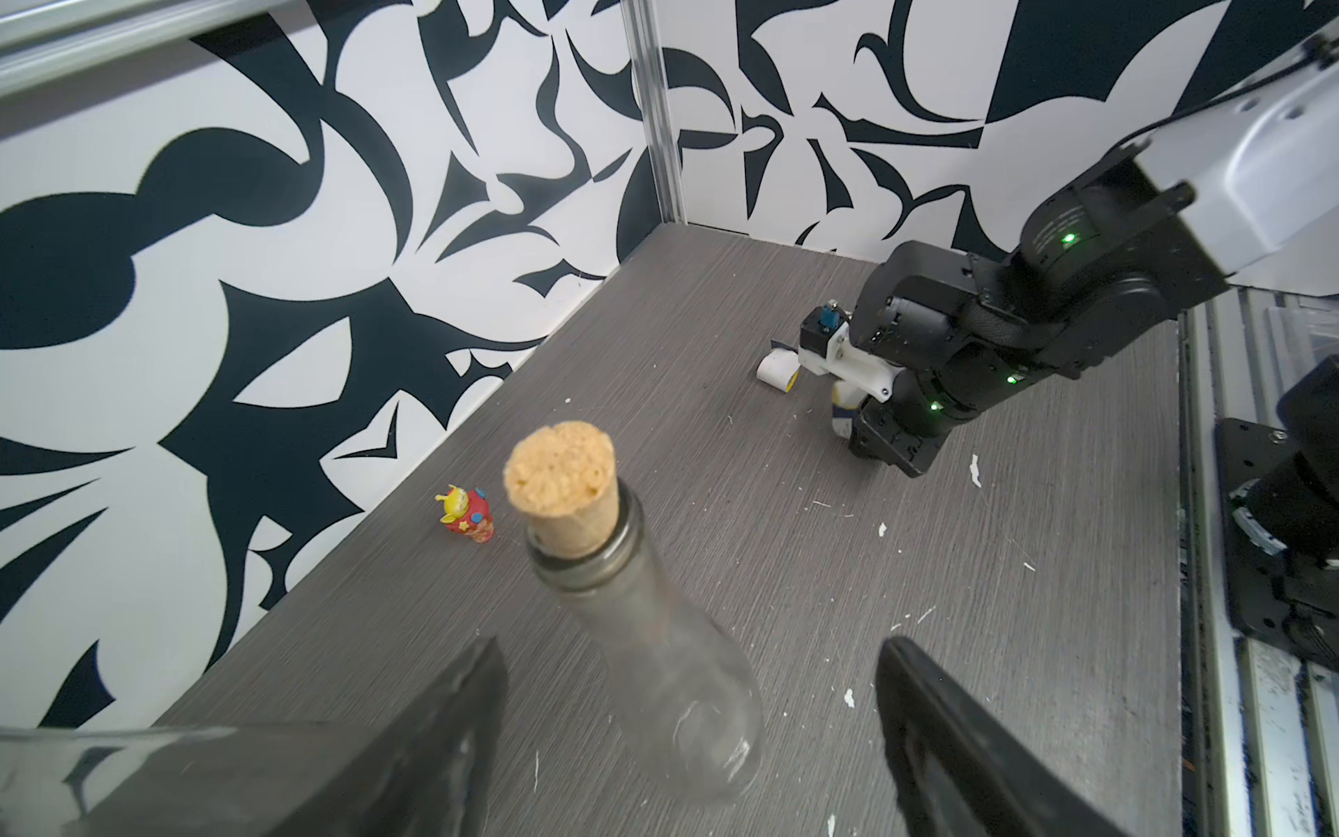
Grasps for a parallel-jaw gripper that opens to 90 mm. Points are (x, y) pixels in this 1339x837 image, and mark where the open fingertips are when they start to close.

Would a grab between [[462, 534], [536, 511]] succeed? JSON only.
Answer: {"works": false, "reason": "finger_hits_object"}

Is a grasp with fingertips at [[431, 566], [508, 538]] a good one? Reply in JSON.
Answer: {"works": false, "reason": "misses"}

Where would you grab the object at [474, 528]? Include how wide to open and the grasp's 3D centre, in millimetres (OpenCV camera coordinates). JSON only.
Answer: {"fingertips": [[432, 552], [504, 484]], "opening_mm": 84, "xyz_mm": [-207, 105, 455]}

